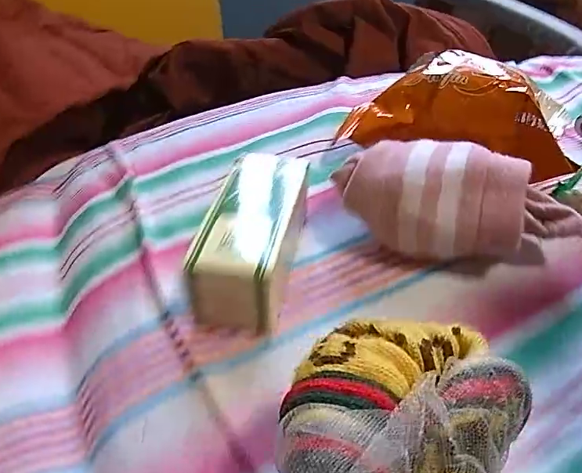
Measured from the camera, the yellow rolled sock at pixel (402, 444) is 3.2 inches away.
Judging by eye, the point at (388, 146) is 7.5 inches from the camera.
The image puts the point at (332, 346) at a depth of 4.1 inches.
From where the picture was taken, the point at (242, 437) is about 5.3 inches away.
From where the picture was taken, the point at (395, 162) is about 7.2 inches away.
Along the camera's viewing axis, the point at (228, 315) is 6.4 inches out.
The camera is separated from the point at (172, 143) by 11.0 inches.
